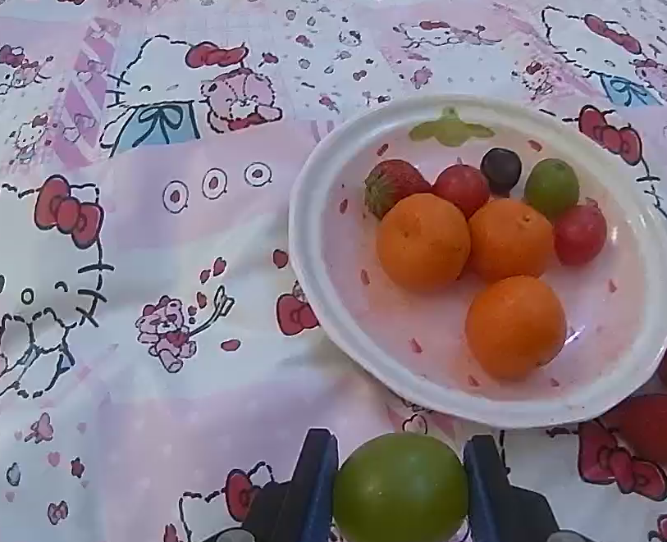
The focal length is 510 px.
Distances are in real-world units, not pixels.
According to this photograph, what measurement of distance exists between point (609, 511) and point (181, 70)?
350mm

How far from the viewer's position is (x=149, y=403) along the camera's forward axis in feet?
0.610

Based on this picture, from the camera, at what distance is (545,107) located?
0.292 meters

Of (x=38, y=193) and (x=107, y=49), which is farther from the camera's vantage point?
(x=107, y=49)

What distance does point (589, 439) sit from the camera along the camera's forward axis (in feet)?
0.631

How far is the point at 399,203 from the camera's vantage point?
0.225 m

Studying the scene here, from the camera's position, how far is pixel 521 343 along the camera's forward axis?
190 mm

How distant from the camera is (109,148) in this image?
0.853 feet

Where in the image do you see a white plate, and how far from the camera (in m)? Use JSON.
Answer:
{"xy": [330, 284], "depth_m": 0.218}

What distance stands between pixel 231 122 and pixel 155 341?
5.08 inches

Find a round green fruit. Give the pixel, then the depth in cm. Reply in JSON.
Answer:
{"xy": [399, 494], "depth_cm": 9.8}

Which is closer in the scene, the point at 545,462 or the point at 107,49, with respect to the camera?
the point at 545,462

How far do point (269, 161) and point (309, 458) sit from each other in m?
0.189

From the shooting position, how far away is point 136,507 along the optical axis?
6.45 inches

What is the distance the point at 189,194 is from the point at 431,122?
0.141 m

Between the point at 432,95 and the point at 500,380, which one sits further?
the point at 432,95

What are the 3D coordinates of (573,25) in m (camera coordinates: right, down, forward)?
(0.197, -0.218, 0.363)

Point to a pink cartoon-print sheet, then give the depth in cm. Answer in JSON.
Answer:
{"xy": [83, 367], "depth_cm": 19.5}

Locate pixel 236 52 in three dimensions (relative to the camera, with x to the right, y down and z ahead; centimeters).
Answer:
(-6.9, -15.1, 32.2)

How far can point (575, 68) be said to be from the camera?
32.7cm
